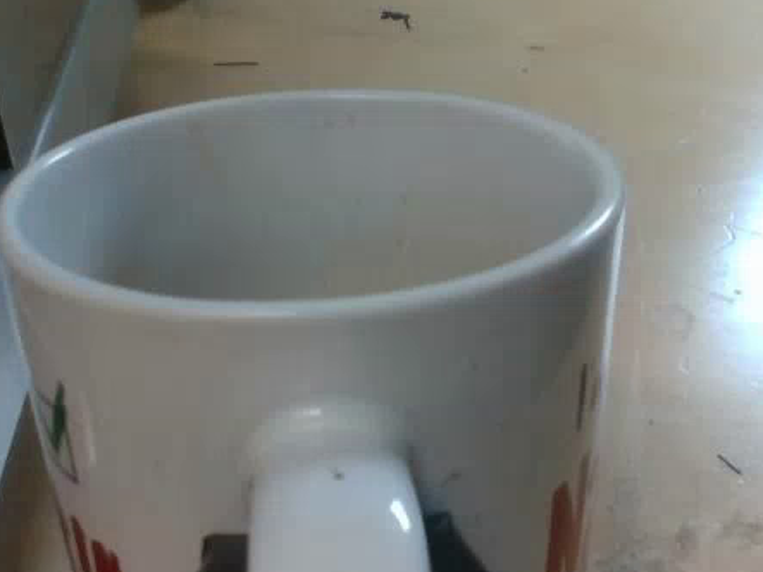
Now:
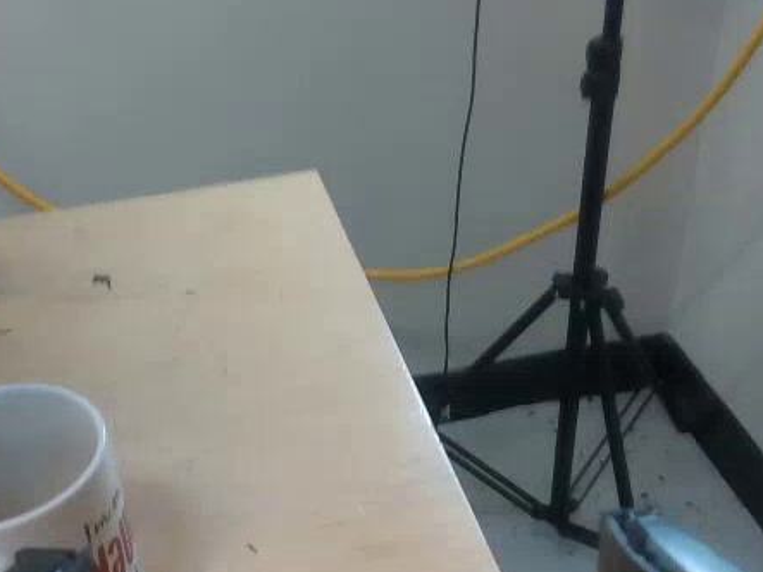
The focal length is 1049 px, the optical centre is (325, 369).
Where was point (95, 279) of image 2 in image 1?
[385, 16]
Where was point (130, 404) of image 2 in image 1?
hidden
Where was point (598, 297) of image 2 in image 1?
out of view
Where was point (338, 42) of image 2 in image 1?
out of view
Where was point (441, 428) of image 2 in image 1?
hidden
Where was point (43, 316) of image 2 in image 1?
[308, 51]
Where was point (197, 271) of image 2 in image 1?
[546, 23]
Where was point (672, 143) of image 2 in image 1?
out of view
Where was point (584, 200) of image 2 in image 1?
out of view
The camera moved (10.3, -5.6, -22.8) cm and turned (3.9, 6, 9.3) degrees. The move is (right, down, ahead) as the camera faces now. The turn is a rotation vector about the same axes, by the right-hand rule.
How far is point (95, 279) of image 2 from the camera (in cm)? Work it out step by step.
Same point in image 1: (385, 16)
Lens distortion: small
Without the rotation = (385, 16) rotated by (-3.9, -6, -9.3) degrees = (224, 97)
Parallax in y = 97 - 279 = -182 px
Pixels from centre = 97 - 369 = -272 px
Depth = (focal length * move down - pixels from centre * move ahead) / parallax = (1049 * (-5.6) - (-272) * (-22.8)) / (-182) = (-5874.4 - 6201.6) / (-182) = -12076 / (-182) = 66.4 cm
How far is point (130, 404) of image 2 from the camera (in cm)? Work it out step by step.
Same point in image 1: hidden, so can't triangulate
Depth: about 56.4 cm
